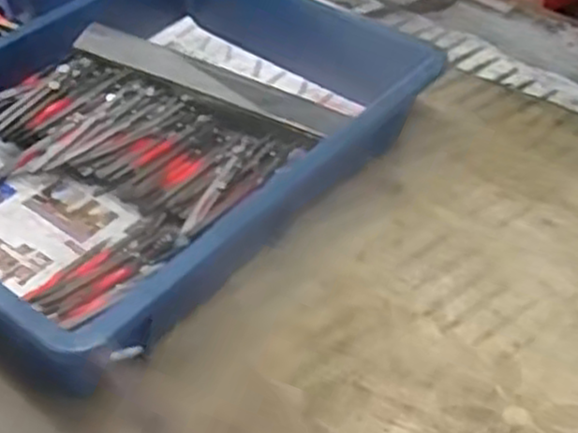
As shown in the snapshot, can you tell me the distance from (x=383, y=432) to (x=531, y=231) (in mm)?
233

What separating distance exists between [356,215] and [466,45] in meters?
0.29

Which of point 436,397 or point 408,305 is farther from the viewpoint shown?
point 408,305

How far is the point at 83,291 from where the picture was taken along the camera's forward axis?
503mm

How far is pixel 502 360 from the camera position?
541mm

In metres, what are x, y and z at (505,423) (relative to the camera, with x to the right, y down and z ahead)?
(0.135, 0.133, 0.500)

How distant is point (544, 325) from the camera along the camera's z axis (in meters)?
0.57

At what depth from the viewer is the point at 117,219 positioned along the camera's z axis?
1.906 feet

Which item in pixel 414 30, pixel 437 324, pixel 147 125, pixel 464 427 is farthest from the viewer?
pixel 414 30

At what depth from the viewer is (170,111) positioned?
629mm

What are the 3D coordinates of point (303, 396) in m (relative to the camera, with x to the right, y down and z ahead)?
(0.009, 0.116, 0.486)

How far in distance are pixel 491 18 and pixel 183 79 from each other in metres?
0.38

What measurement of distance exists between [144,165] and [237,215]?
0.13 meters

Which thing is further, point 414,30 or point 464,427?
point 414,30

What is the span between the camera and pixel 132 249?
546 mm

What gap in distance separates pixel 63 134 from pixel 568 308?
401 millimetres

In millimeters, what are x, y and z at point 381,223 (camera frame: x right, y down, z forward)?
(68, 8, 609)

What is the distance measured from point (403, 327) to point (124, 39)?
33.4 cm

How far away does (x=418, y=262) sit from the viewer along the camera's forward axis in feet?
1.93

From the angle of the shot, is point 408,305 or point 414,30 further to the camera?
point 414,30

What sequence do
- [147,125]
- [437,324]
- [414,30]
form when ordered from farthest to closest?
[414,30]
[147,125]
[437,324]

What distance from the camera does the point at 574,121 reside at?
0.76 metres

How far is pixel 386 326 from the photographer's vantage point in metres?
0.54
